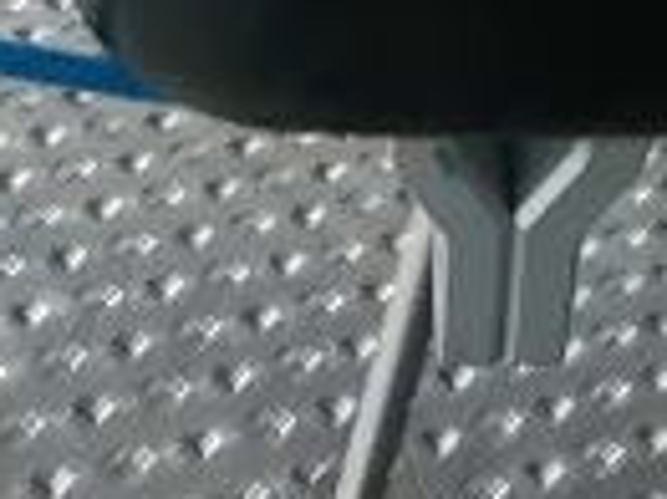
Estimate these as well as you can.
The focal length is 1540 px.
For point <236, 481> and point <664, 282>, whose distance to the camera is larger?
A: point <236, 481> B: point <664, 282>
B
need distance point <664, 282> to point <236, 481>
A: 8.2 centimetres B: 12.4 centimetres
B
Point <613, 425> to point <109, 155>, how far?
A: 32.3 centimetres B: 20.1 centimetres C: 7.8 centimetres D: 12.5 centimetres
D
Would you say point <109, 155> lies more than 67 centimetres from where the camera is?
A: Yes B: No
B
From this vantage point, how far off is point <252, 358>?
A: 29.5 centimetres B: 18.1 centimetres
A
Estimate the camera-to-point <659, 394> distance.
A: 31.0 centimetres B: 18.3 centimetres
A
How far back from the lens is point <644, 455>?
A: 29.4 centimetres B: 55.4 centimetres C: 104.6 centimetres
A
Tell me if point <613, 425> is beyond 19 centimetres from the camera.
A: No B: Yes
B
